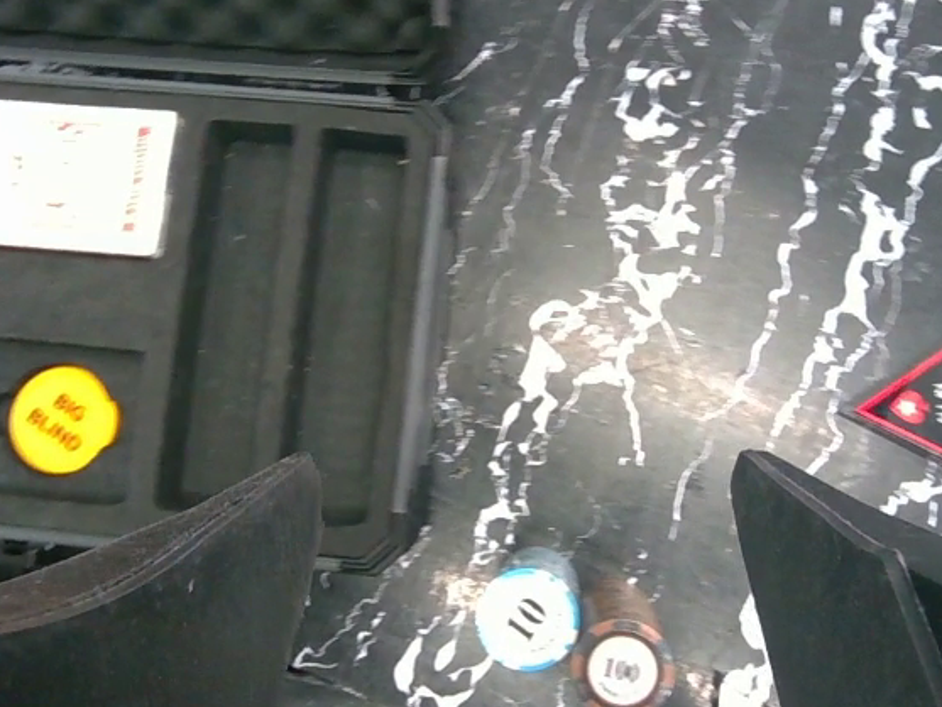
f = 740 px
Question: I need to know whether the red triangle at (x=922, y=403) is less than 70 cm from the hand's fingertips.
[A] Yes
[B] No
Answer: [A] Yes

